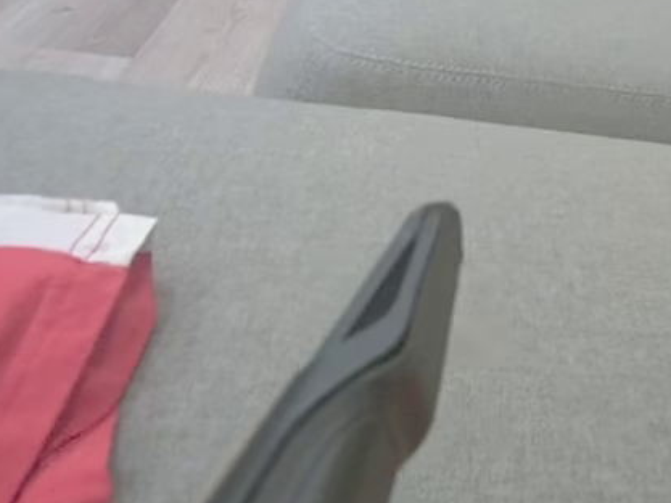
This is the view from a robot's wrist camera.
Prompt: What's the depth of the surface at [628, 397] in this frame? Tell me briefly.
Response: 10.5 inches, roughly.

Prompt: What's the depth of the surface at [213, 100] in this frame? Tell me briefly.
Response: 18.3 inches, roughly.

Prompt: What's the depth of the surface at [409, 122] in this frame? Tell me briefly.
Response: 17.7 inches, roughly.

